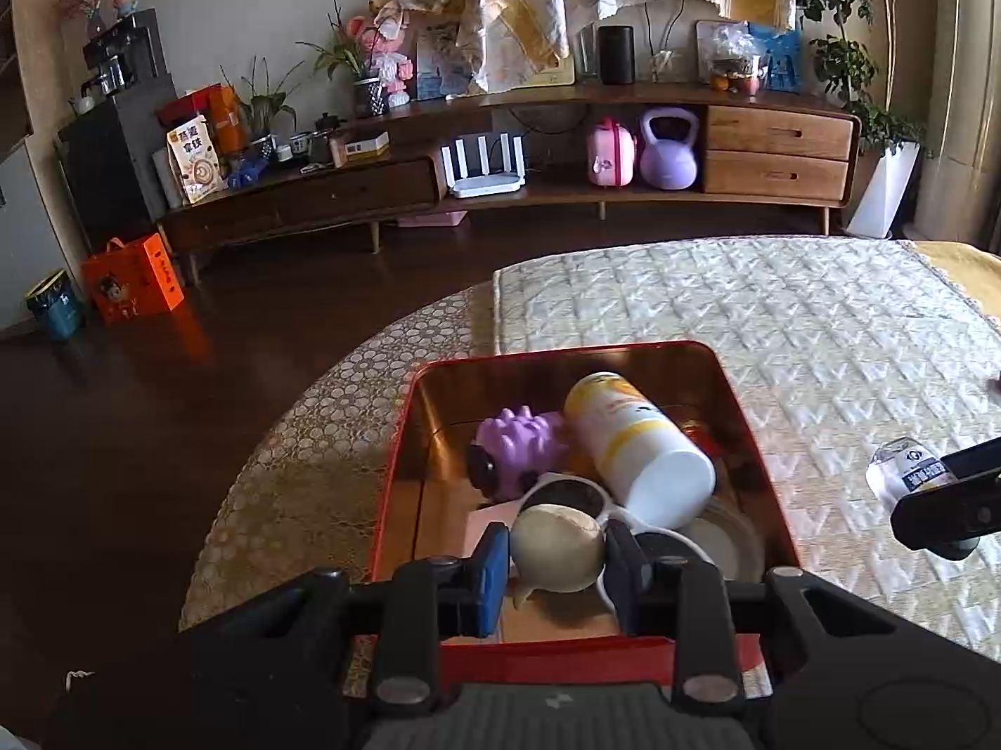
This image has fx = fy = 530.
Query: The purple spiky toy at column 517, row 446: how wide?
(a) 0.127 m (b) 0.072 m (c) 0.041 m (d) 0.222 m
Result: (c) 0.041 m
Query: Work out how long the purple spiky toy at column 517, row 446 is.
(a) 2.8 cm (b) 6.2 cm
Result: (b) 6.2 cm
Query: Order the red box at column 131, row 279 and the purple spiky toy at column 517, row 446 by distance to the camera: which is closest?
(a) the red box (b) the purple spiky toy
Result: (b) the purple spiky toy
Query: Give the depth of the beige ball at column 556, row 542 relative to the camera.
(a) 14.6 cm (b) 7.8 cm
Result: (a) 14.6 cm
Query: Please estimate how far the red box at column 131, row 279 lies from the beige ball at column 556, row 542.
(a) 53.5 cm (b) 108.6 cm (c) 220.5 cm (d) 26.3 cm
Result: (c) 220.5 cm
